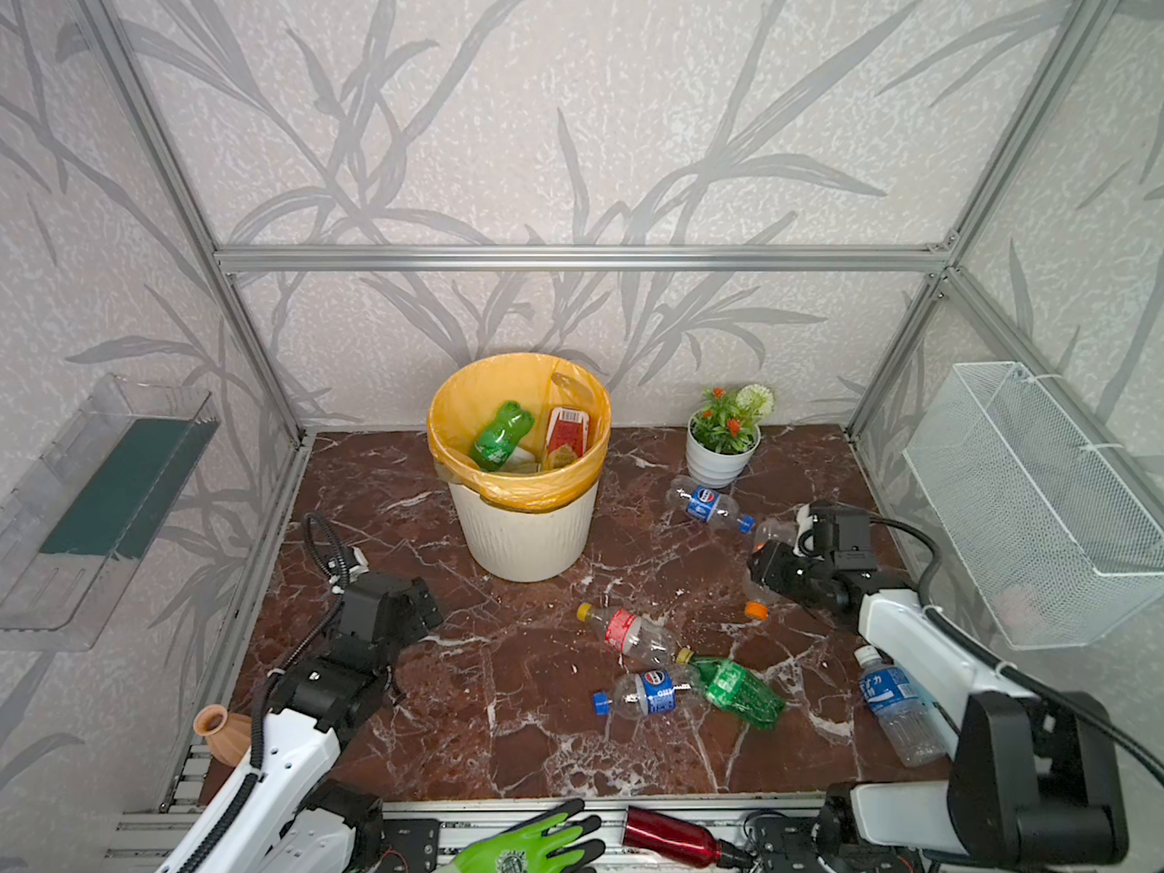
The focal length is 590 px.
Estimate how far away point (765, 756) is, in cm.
83.1
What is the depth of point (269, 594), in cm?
99.6
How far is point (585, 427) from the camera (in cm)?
90.5
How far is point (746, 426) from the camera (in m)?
1.042
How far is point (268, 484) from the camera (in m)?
1.184
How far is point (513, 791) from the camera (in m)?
0.801
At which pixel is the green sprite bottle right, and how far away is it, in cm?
(738, 689), 86.7 cm
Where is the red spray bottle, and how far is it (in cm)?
(650, 832), 72.6 cm
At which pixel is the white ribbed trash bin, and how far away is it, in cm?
(508, 545), 90.4 cm
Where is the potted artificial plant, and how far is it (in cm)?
(723, 436), 103.6 cm
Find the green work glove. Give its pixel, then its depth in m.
(537, 860), 0.731 m
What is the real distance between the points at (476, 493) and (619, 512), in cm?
37.5
